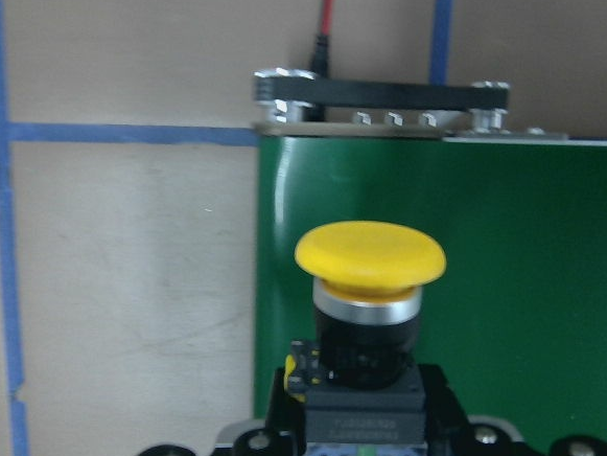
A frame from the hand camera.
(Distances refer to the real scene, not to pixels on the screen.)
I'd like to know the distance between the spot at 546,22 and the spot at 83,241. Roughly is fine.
About 278 millimetres
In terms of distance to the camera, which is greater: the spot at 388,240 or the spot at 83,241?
The spot at 83,241
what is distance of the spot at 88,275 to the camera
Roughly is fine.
About 274 millimetres
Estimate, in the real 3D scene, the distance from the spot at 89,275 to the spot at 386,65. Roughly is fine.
About 199 millimetres
